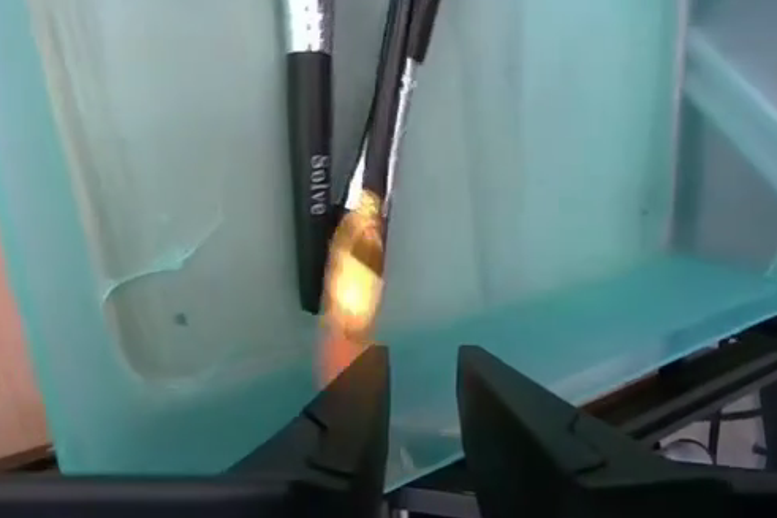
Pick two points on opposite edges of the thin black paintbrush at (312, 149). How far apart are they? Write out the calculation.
Real size ≈ 1.1 cm
Edges: (289, 149), (329, 149)
Size in the image = 329 − 289 = 40 px
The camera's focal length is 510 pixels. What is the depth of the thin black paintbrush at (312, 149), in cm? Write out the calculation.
Distance = focal length × real size ÷ size in the image = 510 × 1.1 ÷ 40 = 14.0 cm
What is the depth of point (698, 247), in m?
0.226
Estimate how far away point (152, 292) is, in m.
0.135
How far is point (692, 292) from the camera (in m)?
0.192
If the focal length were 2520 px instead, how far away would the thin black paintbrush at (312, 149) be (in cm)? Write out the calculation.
Distance = focal length × real size ÷ size in the image = 2520 × 1.1 ÷ 40 = 69.3 cm
